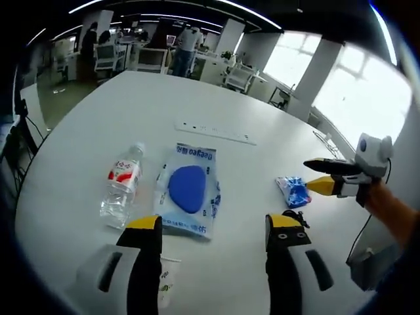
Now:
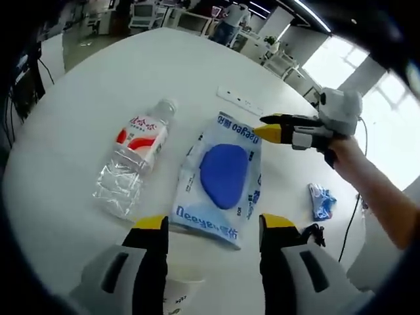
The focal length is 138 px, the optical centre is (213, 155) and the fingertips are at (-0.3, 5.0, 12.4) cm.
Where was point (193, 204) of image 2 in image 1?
[167, 212]
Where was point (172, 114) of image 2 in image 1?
[141, 154]
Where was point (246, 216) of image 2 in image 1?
[211, 216]
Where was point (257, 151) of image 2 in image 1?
[212, 165]
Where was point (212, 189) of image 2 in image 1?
[180, 200]
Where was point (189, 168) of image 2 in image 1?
[160, 189]
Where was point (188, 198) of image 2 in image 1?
[162, 209]
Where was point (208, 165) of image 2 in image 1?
[174, 184]
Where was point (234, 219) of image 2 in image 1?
[201, 219]
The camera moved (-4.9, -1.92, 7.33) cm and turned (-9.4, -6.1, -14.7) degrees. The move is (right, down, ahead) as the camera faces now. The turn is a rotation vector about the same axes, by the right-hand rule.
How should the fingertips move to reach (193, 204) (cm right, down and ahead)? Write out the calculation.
Same point in image 1: (167, 212)
Lens distortion: too large to triangulate
Depth by eye ≈ 16.1 cm
Right of the camera ≈ -2.5 cm
Down from the camera ≈ 6.0 cm
Offset = (right, down, depth) - fingertips = (-2.5, 6.0, 16.1) - (-0.3, 5.0, 12.4) = (-2.2, 1.0, 3.7) cm
Between the fingers? no
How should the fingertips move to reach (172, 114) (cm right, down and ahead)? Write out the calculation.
Same point in image 1: (141, 154)
Lens distortion: small
Corrected for the turn = (141, 154) rotated by (9.4, 6.1, 14.7) degrees = (163, 116)
Disparity in x = 163 - 172 = -9 px, too small to triangulate
Depth by eye ≈ 18.9 cm
Right of the camera ≈ -6.1 cm
Down from the camera ≈ -6.0 cm
Offset = (right, down, depth) - fingertips = (-6.1, -6.0, 18.9) - (-0.3, 5.0, 12.4) = (-5.8, -11.0, 6.5) cm
Between the fingers? no
